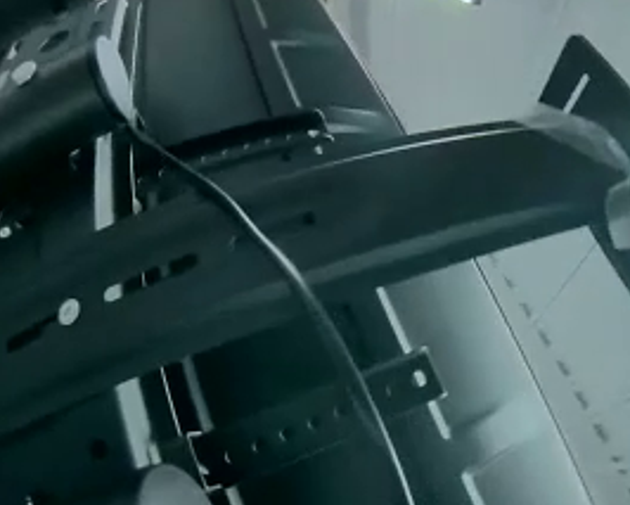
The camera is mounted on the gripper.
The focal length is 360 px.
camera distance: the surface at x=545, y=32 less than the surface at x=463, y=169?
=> no
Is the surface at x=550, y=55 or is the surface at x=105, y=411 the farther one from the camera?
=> the surface at x=550, y=55
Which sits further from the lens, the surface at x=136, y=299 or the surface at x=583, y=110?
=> the surface at x=583, y=110
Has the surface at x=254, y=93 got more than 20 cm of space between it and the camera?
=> yes
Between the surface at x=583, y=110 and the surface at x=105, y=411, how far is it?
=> 35.5 cm
